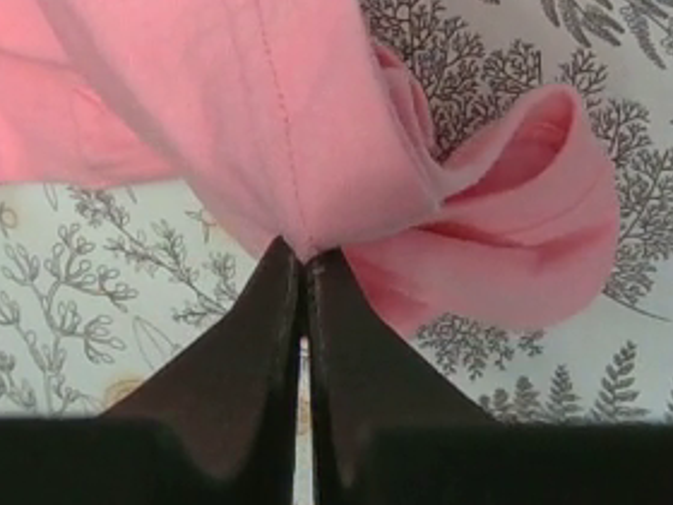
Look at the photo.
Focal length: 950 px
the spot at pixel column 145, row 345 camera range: 33.1cm
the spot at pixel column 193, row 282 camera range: 31.2cm
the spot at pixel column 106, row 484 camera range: 3.4cm
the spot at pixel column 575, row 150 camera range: 23.0cm
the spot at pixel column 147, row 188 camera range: 30.3cm
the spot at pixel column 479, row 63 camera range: 24.7cm
